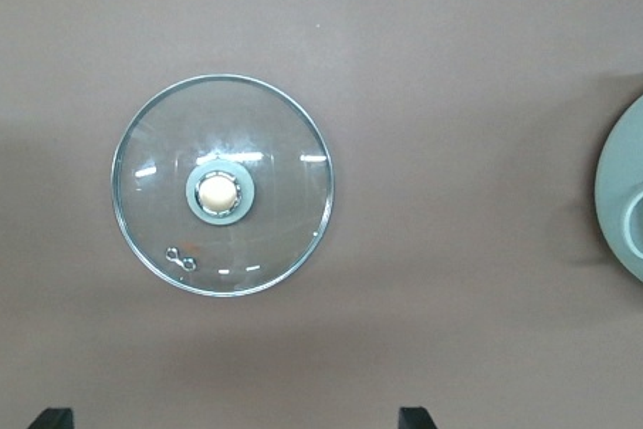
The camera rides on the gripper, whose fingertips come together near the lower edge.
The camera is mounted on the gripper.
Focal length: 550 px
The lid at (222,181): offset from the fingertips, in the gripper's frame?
Measured from the fingertips in the end effector's frame, the lid at (222,181) lies 41 millimetres left, 59 millimetres up and 389 millimetres forward.
